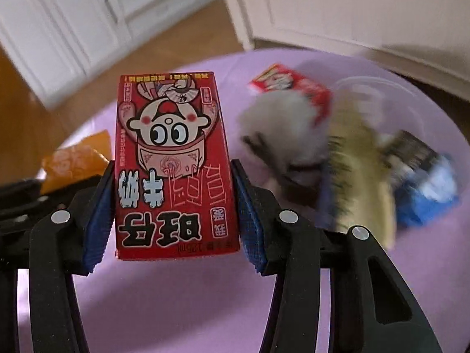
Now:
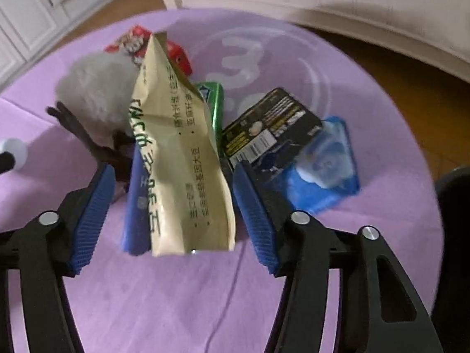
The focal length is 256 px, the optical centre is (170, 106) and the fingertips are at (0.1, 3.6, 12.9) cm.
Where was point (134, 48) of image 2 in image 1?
[284, 85]
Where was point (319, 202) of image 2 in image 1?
[432, 211]
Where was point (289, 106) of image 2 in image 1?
[416, 145]
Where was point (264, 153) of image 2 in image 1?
[406, 179]
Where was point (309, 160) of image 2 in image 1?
[428, 182]
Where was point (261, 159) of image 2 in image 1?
[404, 183]
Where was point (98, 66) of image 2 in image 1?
[286, 103]
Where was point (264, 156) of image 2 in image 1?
[406, 181]
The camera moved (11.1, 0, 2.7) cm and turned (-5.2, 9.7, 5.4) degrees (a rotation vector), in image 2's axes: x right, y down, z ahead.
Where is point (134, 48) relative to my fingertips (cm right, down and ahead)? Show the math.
Match in image 1: (284, 85)
Lens distortion: too large to triangulate
Depth by eye ≈ 24.5 cm
Right of the camera ≈ -3.6 cm
Down from the camera ≈ -5.7 cm
Offset = (right, down, depth) − fingertips = (-3.6, -5.7, 24.5) − (0.1, 3.6, 12.9) = (-3.7, -9.3, 11.6) cm
Would the fingertips close on that exact spot? no
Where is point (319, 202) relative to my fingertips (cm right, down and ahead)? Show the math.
Match in image 1: (432, 211)
Lens distortion: too large to triangulate
Depth by eye ≈ 11.3 cm
Right of the camera ≈ 8.0 cm
Down from the camera ≈ 5.1 cm
Offset = (right, down, depth) − fingertips = (8.0, 5.1, 11.3) − (0.1, 3.6, 12.9) = (7.9, 1.5, -1.6) cm
Would the fingertips close on that exact spot? no
